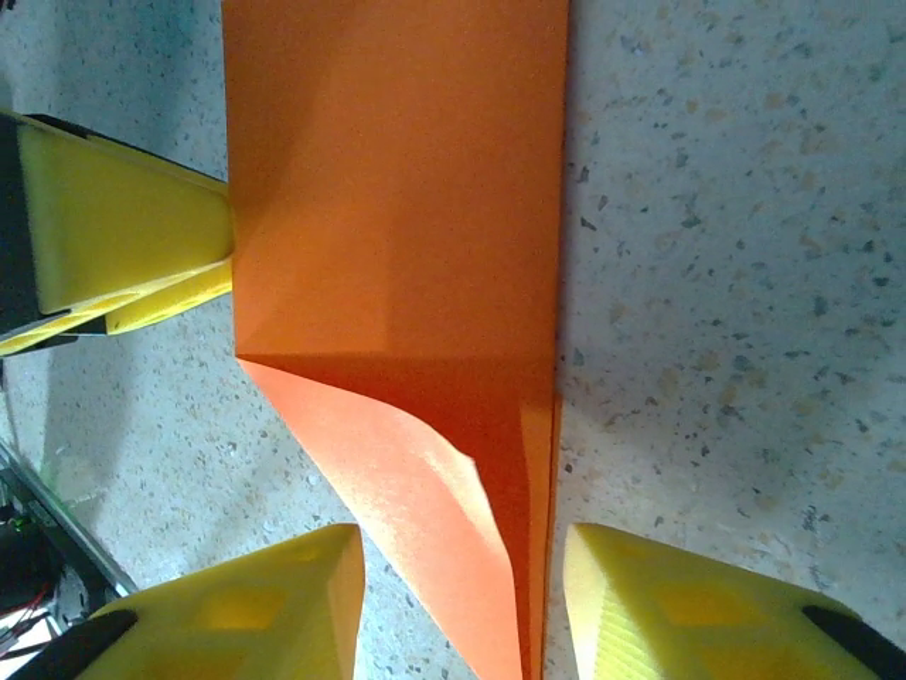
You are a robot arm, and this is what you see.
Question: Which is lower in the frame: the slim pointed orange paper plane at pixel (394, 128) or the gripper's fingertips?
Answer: the gripper's fingertips

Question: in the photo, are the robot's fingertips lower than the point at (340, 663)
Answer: no

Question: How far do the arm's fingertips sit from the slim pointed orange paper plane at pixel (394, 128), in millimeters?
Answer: roughly 95 millimeters

